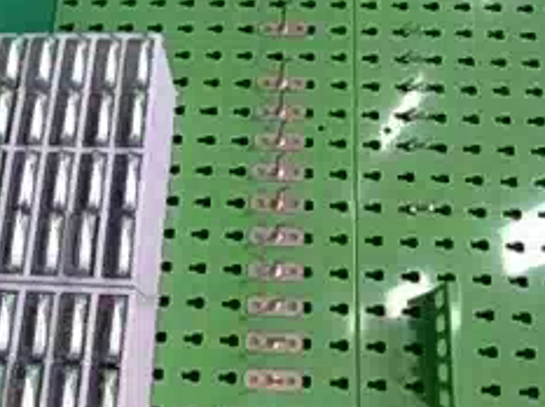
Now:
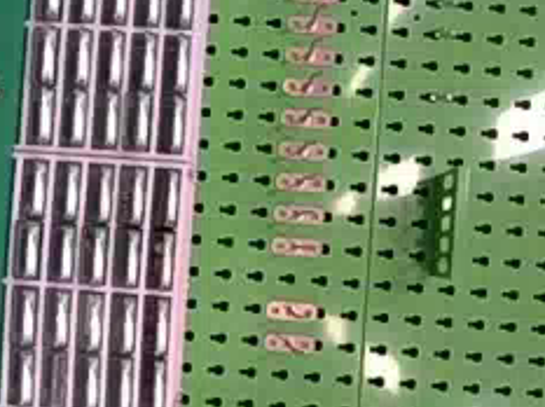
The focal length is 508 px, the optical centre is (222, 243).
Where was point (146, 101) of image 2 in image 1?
[91, 222]
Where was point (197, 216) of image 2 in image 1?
[159, 347]
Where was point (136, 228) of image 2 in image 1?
[75, 363]
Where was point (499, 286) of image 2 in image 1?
out of view
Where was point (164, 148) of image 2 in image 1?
[110, 272]
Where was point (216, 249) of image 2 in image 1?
[181, 384]
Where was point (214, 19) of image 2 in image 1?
[179, 140]
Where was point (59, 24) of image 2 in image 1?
[5, 146]
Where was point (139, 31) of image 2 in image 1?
[87, 151]
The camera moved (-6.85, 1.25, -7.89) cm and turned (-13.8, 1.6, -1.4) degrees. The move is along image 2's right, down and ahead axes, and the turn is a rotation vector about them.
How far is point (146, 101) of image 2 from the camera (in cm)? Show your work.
In image 1: (91, 222)
Lens distortion: small
Corrected for the turn = (91, 222) rotated by (13.8, -1.6, 1.4) degrees = (72, 91)
Parallax in x = 72 - 146 = -74 px
Pixels from centre = 72 - 222 = -150 px
Depth = (focal length * move right - pixels from centre * move ahead) / parallax = (508 * (-6.85) - (-150) * (-7.89)) / (-74) = (-3479.8 - 1183.5) / (-74) = -4663.3 / (-74) = 63.0 cm
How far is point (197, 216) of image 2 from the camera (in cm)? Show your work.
In image 1: (159, 347)
Lens distortion: small
Corrected for the turn = (159, 347) rotated by (13.8, -1.6, 1.4) degrees = (145, 222)
Parallax in x = 145 - 197 = -52 px
Pixels from centre = 145 - 222 = -77 px
Depth = (focal length * move right - pixels from centre * move ahead) / parallax = (508 * (-6.85) - (-77) * (-7.89)) / (-52) = (-3479.8 - 607.53) / (-52) = -4087.33 / (-52) = 78.6 cm
